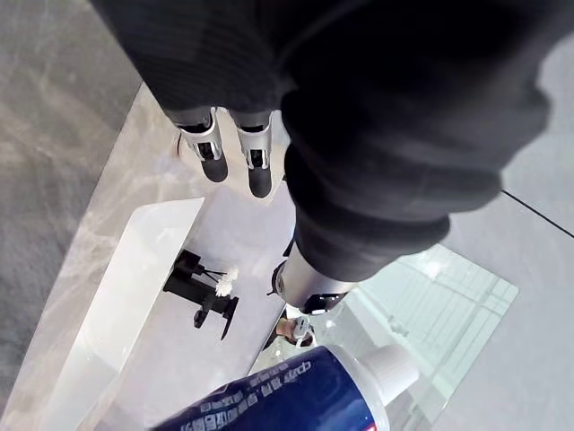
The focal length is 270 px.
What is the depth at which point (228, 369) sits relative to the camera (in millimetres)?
740

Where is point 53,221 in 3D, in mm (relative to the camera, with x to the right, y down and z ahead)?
(-160, -3, 184)

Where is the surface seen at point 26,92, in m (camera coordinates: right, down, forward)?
(-0.164, -0.082, 0.167)

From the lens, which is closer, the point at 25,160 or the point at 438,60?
the point at 438,60

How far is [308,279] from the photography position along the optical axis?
0.270ft

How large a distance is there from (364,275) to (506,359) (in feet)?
2.997

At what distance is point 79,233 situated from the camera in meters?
0.192

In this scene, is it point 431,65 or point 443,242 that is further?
point 443,242

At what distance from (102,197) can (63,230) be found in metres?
0.032

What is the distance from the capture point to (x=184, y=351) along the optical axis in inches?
28.26

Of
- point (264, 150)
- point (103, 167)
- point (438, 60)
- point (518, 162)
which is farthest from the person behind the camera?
point (518, 162)

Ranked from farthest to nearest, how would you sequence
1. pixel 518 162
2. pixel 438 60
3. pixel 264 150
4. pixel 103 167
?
1. pixel 518 162
2. pixel 103 167
3. pixel 264 150
4. pixel 438 60

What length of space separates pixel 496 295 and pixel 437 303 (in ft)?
0.529

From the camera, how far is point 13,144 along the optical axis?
0.562ft

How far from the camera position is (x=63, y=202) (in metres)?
0.182

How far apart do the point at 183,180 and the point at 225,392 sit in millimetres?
340

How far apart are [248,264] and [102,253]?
0.462m

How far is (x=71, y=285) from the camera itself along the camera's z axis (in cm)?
21.9

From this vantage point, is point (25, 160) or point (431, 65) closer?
point (431, 65)

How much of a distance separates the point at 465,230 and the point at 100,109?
29.76 inches

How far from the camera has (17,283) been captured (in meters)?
0.188

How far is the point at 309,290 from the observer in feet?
0.279

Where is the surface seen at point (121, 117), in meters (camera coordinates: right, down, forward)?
(-0.111, -0.070, 0.177)
